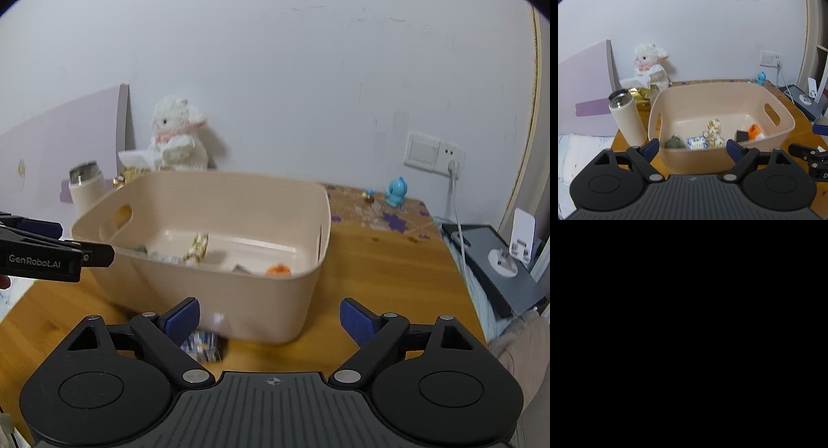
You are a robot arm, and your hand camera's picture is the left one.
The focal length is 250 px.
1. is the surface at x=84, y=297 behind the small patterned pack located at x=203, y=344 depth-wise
yes
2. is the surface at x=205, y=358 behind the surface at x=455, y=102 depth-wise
no
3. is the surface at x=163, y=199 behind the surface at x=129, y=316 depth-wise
yes
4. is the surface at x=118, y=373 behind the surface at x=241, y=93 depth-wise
no
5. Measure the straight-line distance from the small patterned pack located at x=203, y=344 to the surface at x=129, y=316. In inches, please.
roughly 4.9 inches
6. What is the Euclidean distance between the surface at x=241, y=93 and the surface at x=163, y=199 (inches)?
roughly 13.8 inches
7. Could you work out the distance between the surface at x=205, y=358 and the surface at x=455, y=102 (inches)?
roughly 28.3 inches
